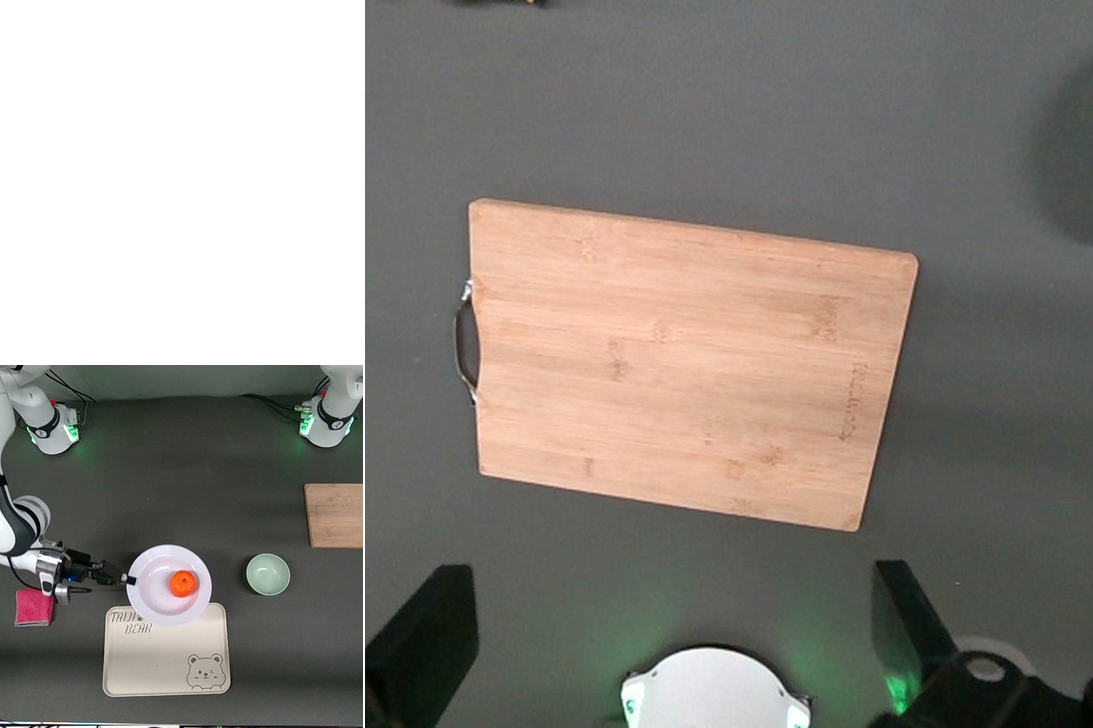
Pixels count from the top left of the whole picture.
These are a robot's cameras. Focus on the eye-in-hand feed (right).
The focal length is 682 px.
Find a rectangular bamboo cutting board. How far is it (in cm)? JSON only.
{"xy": [689, 368], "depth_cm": 53.1}
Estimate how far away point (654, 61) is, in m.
0.46
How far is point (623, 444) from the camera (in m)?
0.56
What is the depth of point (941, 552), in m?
0.58
